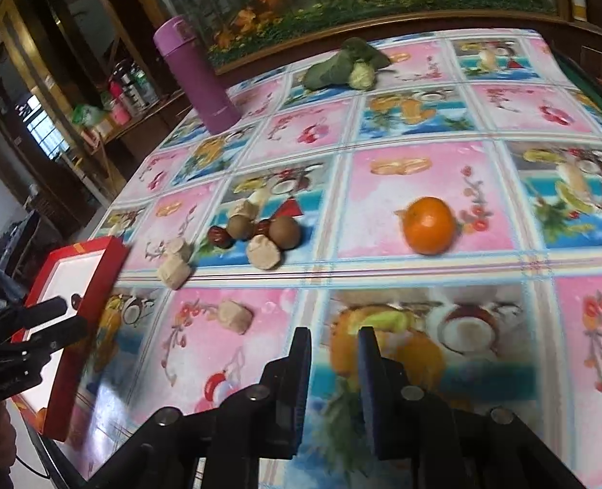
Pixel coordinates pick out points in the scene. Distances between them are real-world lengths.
The direct distance between the point at column 241, row 56 and the point at column 179, row 138 works out to 0.93 m.
The straight-line distance between the point at column 134, row 269 and the point at column 565, row 146 is 0.47 m.
The front-to-back separation from the point at column 565, row 146 back to the point at column 179, row 138 is 0.37 m.
